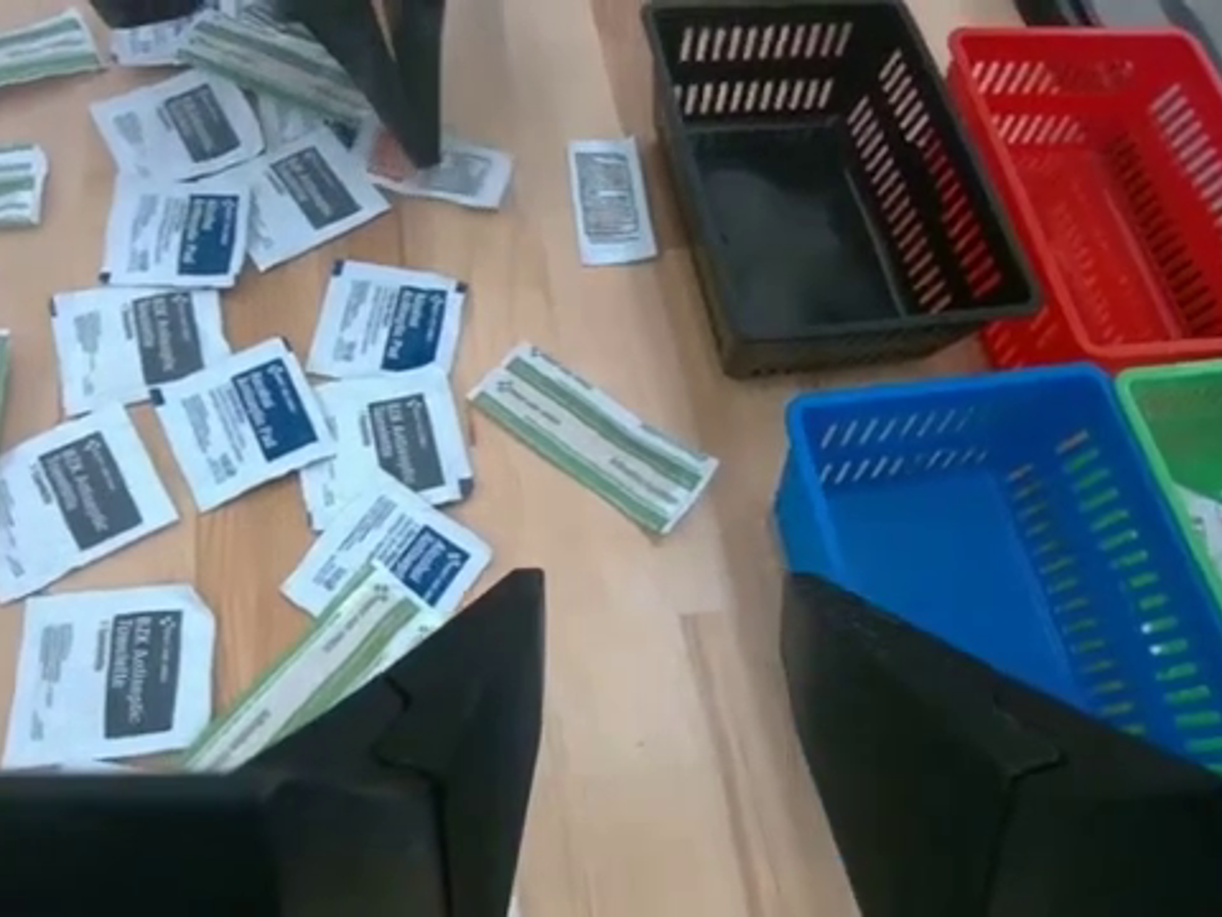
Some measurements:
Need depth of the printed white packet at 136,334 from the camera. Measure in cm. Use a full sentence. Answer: The distance from the camera to the printed white packet at 136,334 is 29.4 cm.
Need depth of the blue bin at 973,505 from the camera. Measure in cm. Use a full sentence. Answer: The distance from the camera to the blue bin at 973,505 is 30.3 cm.
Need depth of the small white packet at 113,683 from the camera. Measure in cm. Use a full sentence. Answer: The distance from the camera to the small white packet at 113,683 is 24.7 cm.
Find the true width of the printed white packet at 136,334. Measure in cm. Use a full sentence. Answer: The true width of the printed white packet at 136,334 is 5.5 cm.
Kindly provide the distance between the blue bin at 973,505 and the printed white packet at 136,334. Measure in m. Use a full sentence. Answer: In the real scene, the blue bin at 973,505 and the printed white packet at 136,334 are separated by 0.309 m, point to point.
